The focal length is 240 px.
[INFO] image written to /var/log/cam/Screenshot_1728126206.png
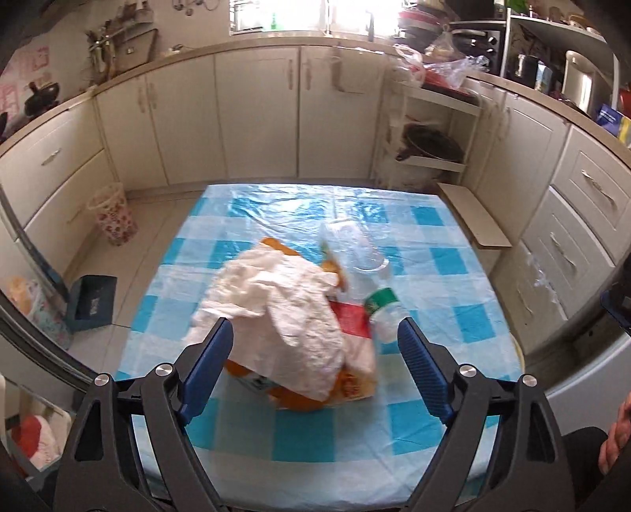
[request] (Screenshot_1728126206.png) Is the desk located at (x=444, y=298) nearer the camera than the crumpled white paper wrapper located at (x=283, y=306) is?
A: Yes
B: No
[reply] B: No
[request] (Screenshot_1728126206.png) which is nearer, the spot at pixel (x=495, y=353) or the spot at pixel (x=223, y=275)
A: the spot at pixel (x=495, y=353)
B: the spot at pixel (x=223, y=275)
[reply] B: the spot at pixel (x=223, y=275)
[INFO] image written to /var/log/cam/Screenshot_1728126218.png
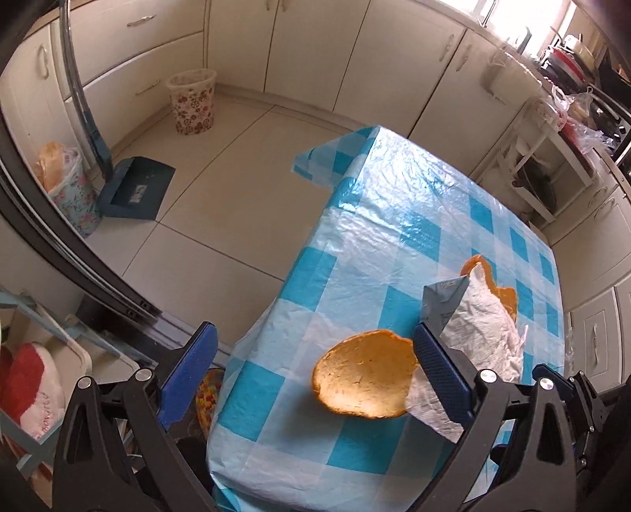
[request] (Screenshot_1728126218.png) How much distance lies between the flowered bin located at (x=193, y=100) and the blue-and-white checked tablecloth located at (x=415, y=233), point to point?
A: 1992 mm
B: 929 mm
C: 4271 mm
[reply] B: 929 mm
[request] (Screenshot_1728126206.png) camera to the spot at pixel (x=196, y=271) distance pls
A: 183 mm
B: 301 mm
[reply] B: 301 mm
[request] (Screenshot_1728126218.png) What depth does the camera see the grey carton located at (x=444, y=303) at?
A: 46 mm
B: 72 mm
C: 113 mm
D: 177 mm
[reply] D: 177 mm
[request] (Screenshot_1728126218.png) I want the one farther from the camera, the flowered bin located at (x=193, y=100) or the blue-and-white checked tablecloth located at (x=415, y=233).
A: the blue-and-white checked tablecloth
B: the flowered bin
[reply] B: the flowered bin
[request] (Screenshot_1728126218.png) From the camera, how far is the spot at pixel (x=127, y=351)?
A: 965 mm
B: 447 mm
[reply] B: 447 mm
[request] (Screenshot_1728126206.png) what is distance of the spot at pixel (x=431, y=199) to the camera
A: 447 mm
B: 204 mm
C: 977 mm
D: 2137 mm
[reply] A: 447 mm
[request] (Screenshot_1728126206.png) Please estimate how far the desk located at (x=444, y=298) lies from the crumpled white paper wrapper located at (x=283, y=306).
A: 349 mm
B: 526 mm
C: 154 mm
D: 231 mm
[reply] D: 231 mm
